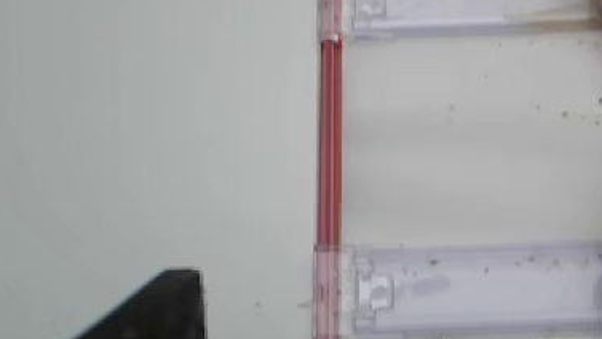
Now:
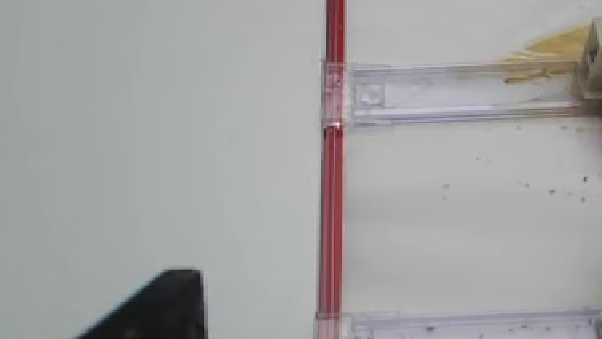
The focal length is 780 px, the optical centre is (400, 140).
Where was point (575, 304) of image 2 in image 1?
[586, 236]
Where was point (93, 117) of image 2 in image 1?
[68, 26]
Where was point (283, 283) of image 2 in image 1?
[279, 212]
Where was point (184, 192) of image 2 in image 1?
[171, 112]
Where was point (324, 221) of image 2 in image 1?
[322, 145]
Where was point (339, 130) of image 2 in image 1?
[337, 44]
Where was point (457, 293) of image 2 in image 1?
[462, 224]
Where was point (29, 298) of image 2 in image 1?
[12, 225]
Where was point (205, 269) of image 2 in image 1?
[196, 196]
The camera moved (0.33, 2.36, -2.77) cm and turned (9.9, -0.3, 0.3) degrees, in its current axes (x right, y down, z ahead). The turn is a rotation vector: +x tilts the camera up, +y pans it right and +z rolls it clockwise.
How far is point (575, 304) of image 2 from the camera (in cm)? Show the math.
Same point in image 1: (586, 236)
Lens distortion: small
Corrected for the turn = (586, 236) rotated by (-9.9, 0.3, -0.3) degrees = (598, 376)
Shift in y = 376 - 304 = 72 px
Pixels from centre = 376 - 140 = 236 px
Depth = (focal length · move down - pixels from centre · move ahead) / shift = (780 · 2.36 - 236 · (-2.77)) / 72 = (1840.8 - (-653.72)) / 72 = 2494.52 / 72 = 34.6 cm
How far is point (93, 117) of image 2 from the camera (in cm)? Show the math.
Same point in image 1: (68, 26)
Lens distortion: small
Corrected for the turn = (68, 26) rotated by (-9.9, 0.3, -0.3) degrees = (76, 163)
Shift in y = 163 - 117 = 46 px
Pixels from centre = 163 - 140 = 23 px
Depth = (focal length · move down - pixels from centre · move ahead) / shift = (780 · 2.36 - 23 · (-2.77)) / 46 = (1840.8 - (-63.71)) / 46 = 1904.51 / 46 = 41.4 cm
